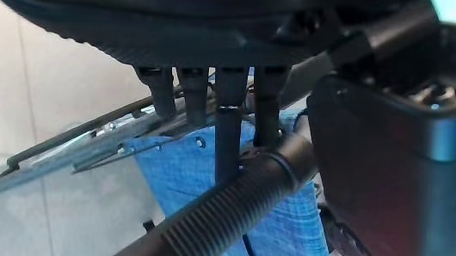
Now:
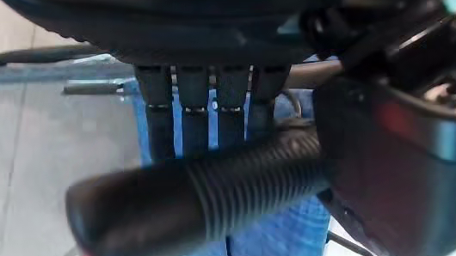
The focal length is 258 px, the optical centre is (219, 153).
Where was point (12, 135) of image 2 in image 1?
[43, 221]
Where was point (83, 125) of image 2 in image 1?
[101, 191]
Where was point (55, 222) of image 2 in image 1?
out of view
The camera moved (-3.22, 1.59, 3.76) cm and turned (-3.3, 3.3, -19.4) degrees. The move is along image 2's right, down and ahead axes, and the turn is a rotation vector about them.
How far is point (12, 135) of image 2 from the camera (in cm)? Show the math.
In image 1: (43, 221)
Lens distortion: small
Without the rotation = (43, 221) rotated by (3.3, -3.3, 19.4) degrees = (11, 141)
Shift in y = 141 − 135 = 6 px, too small to triangulate
Depth ≈ 62.6 cm
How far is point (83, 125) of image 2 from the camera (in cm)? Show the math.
In image 1: (101, 191)
Lens distortion: small
Without the rotation = (101, 191) rotated by (3.3, -3.3, 19.4) degrees = (79, 132)
Shift in y = 132 − 125 = 7 px, too small to triangulate
Depth ≈ 72.7 cm
